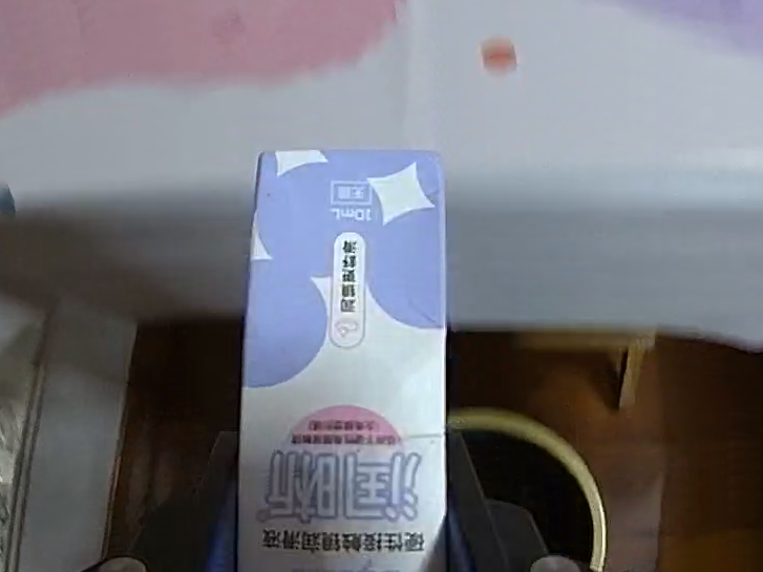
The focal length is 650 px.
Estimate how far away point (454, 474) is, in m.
0.098
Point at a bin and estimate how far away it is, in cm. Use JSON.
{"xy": [554, 473], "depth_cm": 57.2}
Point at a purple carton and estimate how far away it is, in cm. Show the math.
Pixel: (350, 416)
Opposite edges: (238, 458), (445, 458)
Size in pixels = 445 − 238 = 207 px
True size ≈ 3.2 cm
Distance from the camera = focal length × true size ÷ size in pixels = 650 × 3.2 ÷ 207 = 10.0 cm
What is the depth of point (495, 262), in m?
0.233
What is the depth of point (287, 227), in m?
0.111
